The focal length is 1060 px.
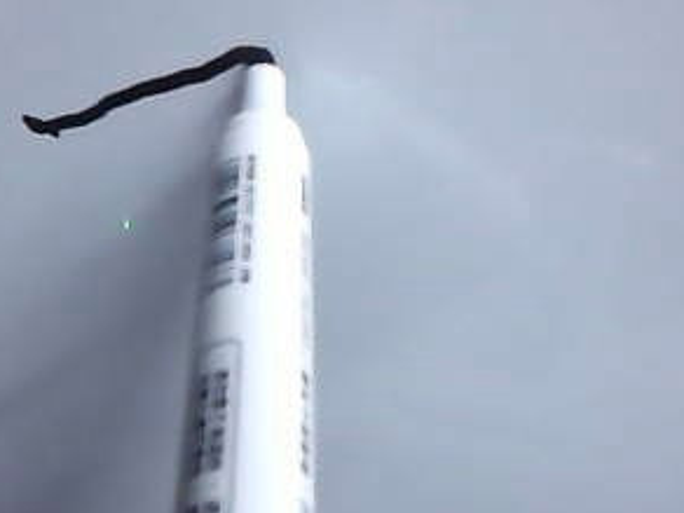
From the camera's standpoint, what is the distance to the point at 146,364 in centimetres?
19.0

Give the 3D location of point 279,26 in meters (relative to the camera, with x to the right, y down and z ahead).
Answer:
(-0.010, -0.037, 0.171)

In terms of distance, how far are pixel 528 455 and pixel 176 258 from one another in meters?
0.07

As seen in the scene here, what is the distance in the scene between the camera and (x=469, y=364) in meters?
0.17

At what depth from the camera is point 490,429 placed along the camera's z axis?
17.6 centimetres

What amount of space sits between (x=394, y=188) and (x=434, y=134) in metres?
0.01

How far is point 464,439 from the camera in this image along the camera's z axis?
17.7 cm

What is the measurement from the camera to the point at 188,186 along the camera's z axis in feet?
0.60

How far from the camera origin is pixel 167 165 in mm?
182

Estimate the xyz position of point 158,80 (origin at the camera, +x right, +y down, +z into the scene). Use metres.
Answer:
(-0.031, -0.030, 0.178)

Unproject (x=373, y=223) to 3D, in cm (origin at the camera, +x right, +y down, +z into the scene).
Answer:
(0.5, -0.5, 17.1)

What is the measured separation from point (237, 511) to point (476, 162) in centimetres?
7.8

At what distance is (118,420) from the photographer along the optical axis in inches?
7.63

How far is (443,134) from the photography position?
0.17 metres

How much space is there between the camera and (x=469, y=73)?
0.17 metres
